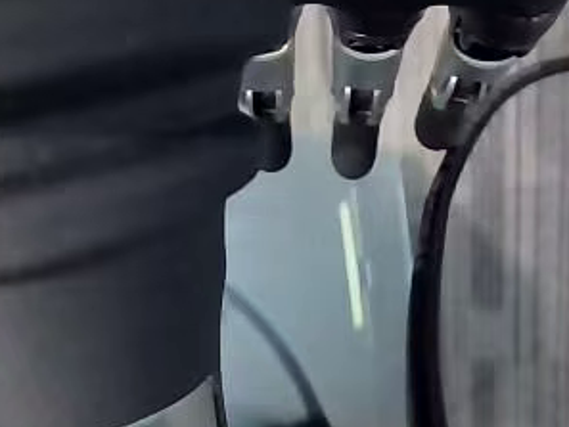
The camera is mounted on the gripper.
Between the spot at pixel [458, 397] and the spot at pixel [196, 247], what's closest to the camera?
spot at pixel [196, 247]
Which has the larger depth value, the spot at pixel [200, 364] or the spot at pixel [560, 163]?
spot at pixel [560, 163]
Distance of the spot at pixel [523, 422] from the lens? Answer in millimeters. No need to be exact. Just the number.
478
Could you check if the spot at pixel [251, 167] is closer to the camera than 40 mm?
nope
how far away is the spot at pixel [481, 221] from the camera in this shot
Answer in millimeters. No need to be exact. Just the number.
488
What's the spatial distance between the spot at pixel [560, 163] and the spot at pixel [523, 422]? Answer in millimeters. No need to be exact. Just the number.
218
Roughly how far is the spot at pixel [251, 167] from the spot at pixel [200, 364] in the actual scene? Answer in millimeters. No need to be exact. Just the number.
28
